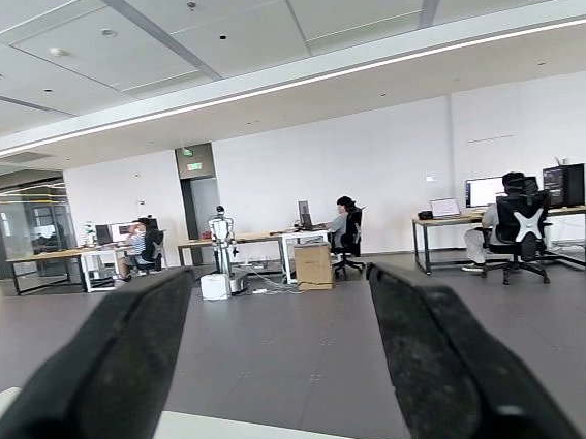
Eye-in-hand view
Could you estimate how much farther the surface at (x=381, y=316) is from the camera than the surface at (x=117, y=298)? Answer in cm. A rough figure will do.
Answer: Roughly 2 cm farther from the camera.
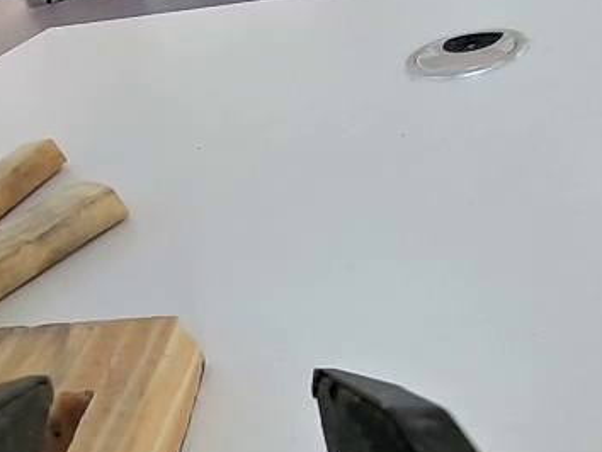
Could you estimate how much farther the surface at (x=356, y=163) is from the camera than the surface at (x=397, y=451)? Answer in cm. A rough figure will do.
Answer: Roughly 19 cm farther from the camera.
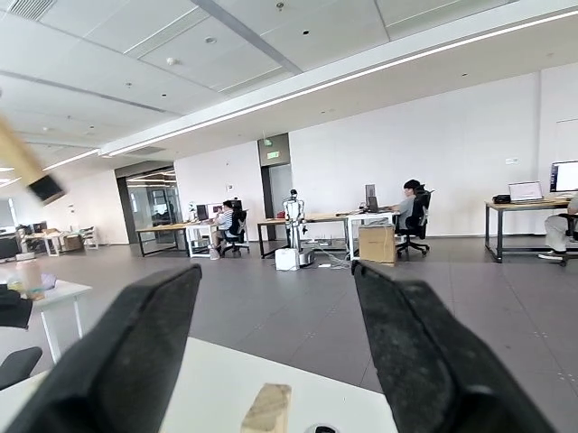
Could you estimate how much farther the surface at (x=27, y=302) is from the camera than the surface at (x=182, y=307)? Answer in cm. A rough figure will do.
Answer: Roughly 91 cm farther from the camera.
